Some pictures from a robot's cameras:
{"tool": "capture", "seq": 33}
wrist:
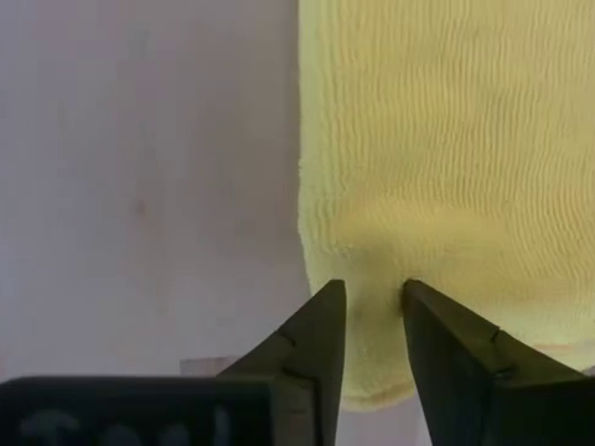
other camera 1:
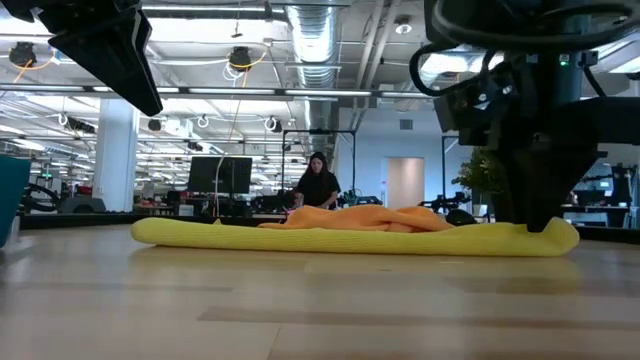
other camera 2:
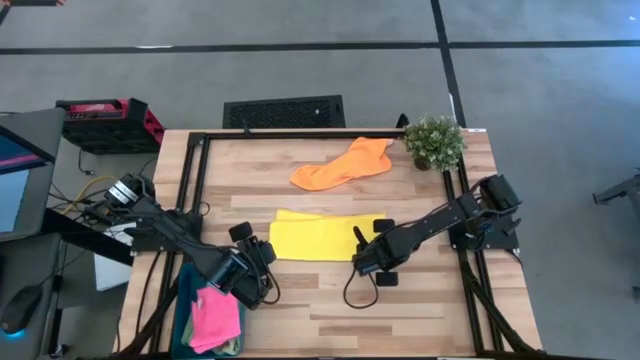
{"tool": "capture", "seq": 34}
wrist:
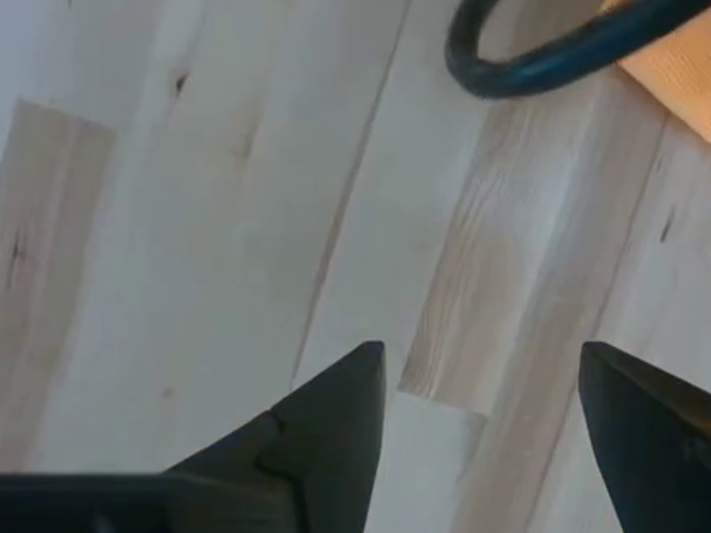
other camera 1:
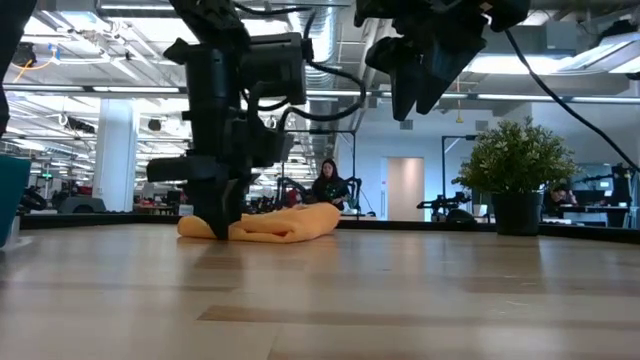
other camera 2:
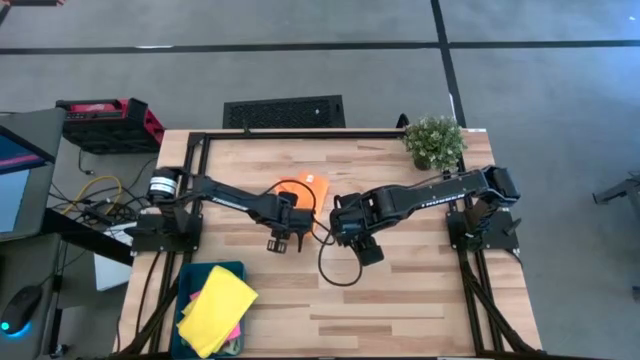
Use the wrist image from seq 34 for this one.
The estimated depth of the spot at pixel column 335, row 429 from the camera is 71 mm.
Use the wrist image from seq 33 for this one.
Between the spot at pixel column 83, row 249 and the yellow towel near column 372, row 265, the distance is 82 mm.
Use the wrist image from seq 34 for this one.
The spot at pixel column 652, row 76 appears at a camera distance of 213 mm.
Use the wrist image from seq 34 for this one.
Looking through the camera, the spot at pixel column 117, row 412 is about 248 mm away.
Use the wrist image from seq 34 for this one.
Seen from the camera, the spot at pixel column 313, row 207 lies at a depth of 235 mm.
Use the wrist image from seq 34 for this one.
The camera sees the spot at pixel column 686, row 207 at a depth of 230 mm.
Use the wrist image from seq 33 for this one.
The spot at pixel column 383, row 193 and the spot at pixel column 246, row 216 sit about 41 mm from each other.
